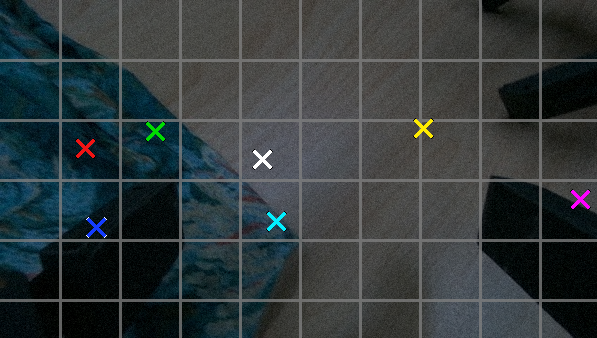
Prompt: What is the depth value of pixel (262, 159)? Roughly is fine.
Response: It's roughly 14 centimetres from the lens.

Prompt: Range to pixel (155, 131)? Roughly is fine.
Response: 14 centimetres, roughly.

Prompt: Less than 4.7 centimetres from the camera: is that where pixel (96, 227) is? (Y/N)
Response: N

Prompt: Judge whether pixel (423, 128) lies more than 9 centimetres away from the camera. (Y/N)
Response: Y

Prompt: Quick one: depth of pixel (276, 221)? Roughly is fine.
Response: That's 11 centimetres.

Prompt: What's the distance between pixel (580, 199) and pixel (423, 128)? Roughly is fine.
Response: It comes to 7 centimetres.

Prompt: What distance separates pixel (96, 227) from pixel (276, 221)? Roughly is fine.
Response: Roughly 6 centimetres.

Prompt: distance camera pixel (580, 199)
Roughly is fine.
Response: About 13 centimetres from the camera.

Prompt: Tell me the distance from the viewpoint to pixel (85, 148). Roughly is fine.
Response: Around 11 centimetres.

